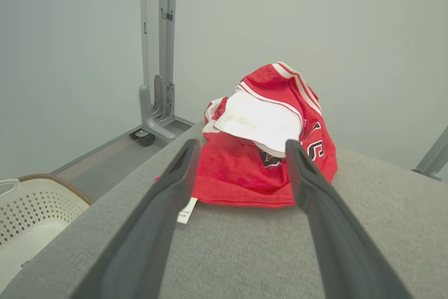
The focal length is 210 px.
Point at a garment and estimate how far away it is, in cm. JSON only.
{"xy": [269, 114], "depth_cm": 28.7}
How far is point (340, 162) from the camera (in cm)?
36.6
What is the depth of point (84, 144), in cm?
63.6
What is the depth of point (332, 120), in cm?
69.0
